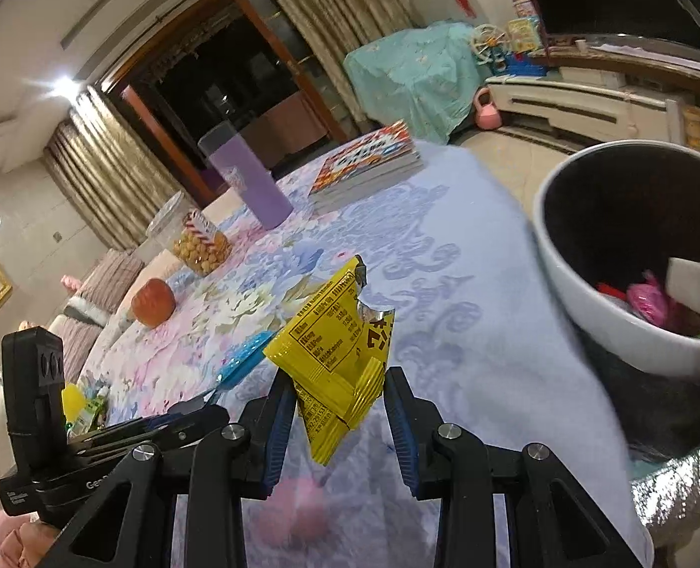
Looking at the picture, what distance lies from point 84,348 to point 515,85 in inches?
115.43

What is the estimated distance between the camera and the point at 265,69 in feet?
8.86

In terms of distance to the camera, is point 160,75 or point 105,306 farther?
point 160,75

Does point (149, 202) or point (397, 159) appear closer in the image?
point (397, 159)

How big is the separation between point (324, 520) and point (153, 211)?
295.6cm

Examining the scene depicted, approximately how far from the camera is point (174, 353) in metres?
0.35

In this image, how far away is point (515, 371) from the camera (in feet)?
0.41

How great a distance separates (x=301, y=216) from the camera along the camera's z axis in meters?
0.45

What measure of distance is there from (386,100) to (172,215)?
1.80 m

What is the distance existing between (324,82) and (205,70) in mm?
1507

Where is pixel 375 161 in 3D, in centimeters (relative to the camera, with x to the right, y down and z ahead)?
(3.5, -16.1, 38.1)

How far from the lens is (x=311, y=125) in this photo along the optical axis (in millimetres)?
3318

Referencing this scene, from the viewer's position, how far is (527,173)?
1.09 meters

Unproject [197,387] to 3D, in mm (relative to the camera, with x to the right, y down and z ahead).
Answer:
(-152, 103, 267)

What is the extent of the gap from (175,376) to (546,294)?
36.8 cm

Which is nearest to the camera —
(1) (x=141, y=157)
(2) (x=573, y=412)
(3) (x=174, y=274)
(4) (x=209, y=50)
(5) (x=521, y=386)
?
(2) (x=573, y=412)

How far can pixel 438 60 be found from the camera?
4.606ft

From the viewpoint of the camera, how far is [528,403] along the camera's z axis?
112mm

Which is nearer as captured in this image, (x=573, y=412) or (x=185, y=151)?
(x=573, y=412)

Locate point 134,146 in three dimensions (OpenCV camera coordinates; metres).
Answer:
(-1.851, -1.220, 1.985)

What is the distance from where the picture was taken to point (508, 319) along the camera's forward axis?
14.5 centimetres

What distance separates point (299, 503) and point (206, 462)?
0.10 metres

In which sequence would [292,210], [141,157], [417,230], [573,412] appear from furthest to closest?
[141,157]
[292,210]
[417,230]
[573,412]
